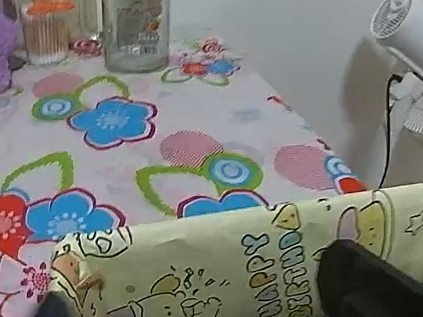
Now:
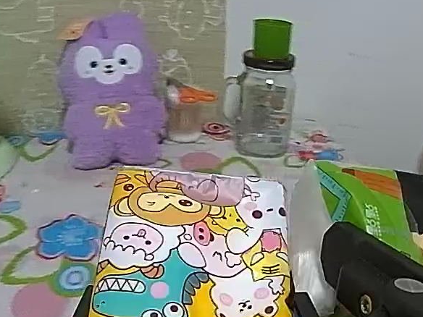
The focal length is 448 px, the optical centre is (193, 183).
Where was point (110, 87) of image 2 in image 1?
out of view
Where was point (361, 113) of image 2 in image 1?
[269, 20]
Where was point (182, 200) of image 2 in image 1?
moved
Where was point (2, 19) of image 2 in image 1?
out of view
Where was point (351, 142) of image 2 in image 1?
[253, 48]
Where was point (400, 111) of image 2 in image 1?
[318, 17]
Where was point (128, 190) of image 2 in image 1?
moved
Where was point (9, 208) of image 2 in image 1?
out of view
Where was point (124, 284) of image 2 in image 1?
moved
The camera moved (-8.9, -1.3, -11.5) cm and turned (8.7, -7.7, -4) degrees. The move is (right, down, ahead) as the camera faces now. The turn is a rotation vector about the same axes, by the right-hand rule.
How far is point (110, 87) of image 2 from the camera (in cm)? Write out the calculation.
Same point in image 1: out of view, so can't triangulate
Estimated depth ≈ 57.0 cm
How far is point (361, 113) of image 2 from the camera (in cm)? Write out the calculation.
Same point in image 1: (269, 20)
Lens distortion: too large to triangulate
Estimated depth ≈ 78.9 cm
